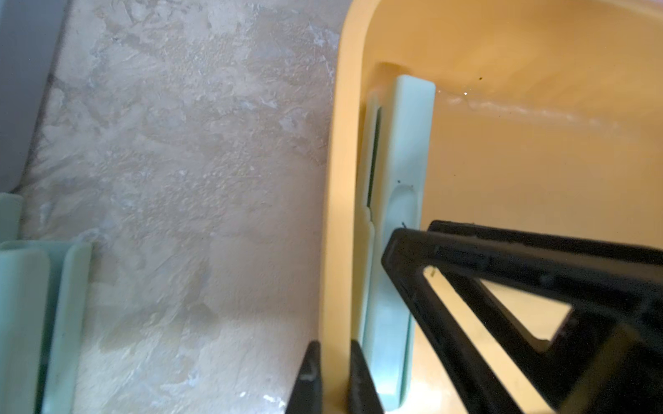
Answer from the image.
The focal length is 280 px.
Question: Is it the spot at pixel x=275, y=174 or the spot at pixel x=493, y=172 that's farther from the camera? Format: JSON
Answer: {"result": "spot at pixel x=493, y=172"}

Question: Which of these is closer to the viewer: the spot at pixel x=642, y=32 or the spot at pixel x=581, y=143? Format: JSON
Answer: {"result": "spot at pixel x=642, y=32"}

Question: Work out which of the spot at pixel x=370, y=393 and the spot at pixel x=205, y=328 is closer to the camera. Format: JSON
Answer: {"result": "spot at pixel x=370, y=393"}

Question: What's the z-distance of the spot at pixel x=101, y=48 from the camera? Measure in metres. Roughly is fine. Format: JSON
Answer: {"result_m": 0.13}

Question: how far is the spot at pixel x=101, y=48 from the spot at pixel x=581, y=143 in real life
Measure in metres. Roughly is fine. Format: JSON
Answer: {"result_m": 0.29}

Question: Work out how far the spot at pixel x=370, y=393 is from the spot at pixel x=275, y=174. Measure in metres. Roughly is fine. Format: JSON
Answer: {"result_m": 0.10}

